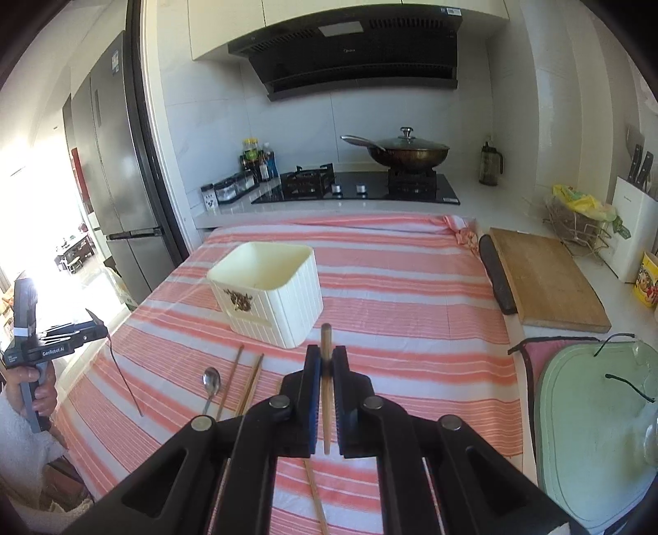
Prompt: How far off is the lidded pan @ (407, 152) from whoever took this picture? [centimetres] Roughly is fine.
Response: Roughly 72 centimetres from the viewpoint.

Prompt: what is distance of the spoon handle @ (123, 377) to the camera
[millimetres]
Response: Estimated at 371 millimetres.

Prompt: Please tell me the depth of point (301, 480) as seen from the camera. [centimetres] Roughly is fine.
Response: That's 23 centimetres.

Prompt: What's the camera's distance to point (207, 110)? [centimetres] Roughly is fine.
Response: That's 85 centimetres.

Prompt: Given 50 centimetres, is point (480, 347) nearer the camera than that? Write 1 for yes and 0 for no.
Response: 1

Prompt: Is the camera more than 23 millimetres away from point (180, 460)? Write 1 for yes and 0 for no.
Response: 1

